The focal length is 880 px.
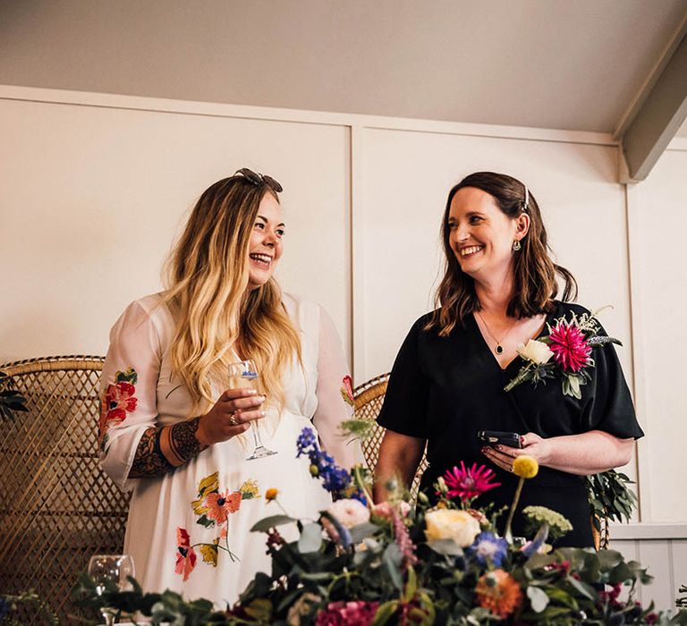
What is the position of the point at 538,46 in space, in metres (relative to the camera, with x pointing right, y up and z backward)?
(0.69, 0.95, -3.14)

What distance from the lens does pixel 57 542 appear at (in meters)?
2.81

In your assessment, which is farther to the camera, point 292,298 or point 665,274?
point 665,274

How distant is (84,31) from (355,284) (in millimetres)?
1254

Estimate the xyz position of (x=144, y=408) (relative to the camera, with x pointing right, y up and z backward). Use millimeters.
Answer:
(-477, -228, -2119)

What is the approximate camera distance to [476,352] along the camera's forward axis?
2082 millimetres

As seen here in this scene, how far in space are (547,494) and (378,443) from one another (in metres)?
1.20

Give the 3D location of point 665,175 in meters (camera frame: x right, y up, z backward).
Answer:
(1.30, 0.55, -3.56)

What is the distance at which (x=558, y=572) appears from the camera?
41.9 inches

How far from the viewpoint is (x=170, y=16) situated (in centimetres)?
289

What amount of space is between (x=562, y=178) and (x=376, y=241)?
82cm

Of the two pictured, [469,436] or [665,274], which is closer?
[469,436]

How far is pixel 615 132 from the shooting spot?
351 cm

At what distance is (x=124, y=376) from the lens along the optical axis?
213cm

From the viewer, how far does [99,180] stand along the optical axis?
3090 mm

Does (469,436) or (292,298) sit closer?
(469,436)

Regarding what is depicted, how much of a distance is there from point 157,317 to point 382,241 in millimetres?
1283

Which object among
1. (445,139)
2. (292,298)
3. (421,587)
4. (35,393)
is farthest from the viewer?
(445,139)

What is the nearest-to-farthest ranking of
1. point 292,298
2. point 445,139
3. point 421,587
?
point 421,587 → point 292,298 → point 445,139

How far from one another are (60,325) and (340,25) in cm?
139

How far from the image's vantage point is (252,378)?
1.83 meters

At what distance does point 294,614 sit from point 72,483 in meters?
2.08

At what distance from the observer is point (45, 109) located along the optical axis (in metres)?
3.08
